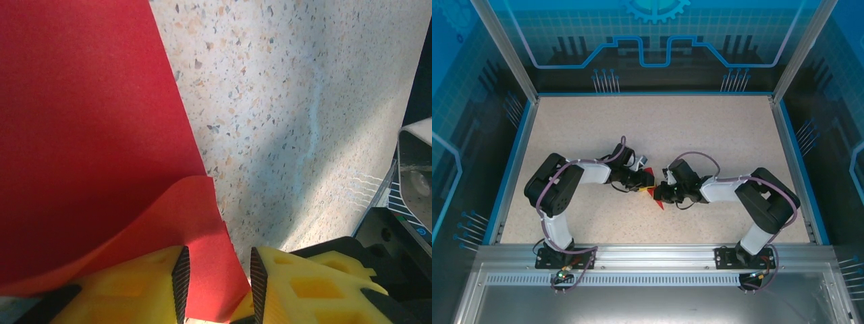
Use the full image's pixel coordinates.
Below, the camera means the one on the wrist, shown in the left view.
Relative to my fingertips, how far to the side is the red paper at (87,121)? Answer in millimeters. A rough figure will do. Say it as you would aloud.
Answer:
left by twenty-nine millimetres
Vertical misalignment, gripper frame, to the red paper at (87,121): how much and which way? Answer in millimeters. A rough figure will do. Say it as you would aloud.
Answer:
up by fifty-four millimetres
